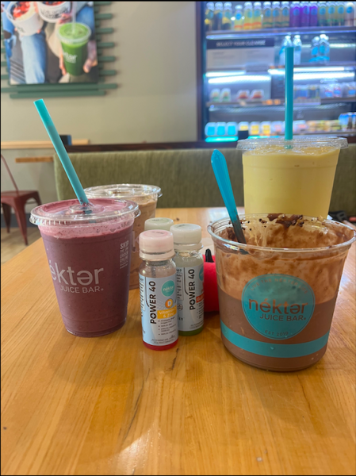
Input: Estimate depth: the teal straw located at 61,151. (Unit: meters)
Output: 0.381 m
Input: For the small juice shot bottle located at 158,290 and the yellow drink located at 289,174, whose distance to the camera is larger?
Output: the yellow drink
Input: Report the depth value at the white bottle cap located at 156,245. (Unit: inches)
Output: 14.2 in
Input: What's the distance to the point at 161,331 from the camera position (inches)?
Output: 15.0 in
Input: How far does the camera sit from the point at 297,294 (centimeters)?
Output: 34.0 cm
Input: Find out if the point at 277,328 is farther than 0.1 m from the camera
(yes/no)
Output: yes
